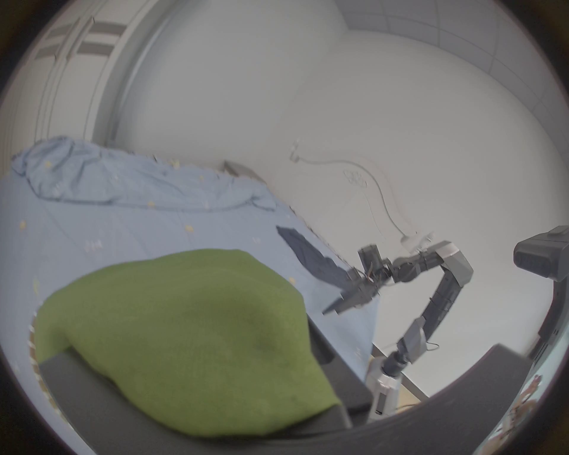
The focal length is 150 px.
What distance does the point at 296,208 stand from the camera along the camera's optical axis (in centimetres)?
143.4

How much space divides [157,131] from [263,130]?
116.0 cm

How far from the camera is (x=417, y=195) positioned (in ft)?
2.832

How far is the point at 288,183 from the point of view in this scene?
1490 mm

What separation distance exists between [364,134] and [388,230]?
2.653 ft

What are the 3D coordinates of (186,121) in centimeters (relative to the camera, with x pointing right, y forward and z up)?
(-90.5, 108.0, 97.5)

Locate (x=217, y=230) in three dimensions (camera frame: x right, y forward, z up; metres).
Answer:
(-0.280, 0.610, -0.011)

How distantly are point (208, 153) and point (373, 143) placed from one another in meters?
1.596

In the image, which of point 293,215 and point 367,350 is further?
point 293,215

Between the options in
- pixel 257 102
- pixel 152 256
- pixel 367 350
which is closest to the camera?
pixel 152 256

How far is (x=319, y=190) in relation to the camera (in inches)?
50.96

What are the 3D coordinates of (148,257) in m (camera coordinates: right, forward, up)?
(-0.371, 0.326, -0.082)

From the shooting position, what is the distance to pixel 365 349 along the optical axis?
1.535 feet

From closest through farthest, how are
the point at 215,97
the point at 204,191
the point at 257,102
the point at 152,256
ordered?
1. the point at 152,256
2. the point at 204,191
3. the point at 215,97
4. the point at 257,102

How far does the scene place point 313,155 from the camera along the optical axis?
4.381ft

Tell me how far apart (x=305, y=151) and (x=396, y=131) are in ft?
2.707

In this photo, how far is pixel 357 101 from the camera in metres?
1.070

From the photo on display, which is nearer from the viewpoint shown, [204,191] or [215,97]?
[204,191]

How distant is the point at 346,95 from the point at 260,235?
1533mm

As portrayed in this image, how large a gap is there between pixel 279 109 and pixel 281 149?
0.568 m

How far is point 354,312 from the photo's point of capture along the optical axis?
651mm

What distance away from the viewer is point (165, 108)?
2.884 feet
